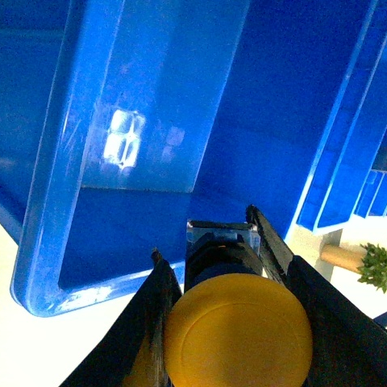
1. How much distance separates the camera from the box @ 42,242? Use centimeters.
14.7 cm or so.
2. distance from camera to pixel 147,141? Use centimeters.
41.4 cm, roughly.
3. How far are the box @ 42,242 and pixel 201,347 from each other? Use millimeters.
Close to 104 mm.
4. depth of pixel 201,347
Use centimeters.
About 7.1 cm.
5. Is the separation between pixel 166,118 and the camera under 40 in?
Yes
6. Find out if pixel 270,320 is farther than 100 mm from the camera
No
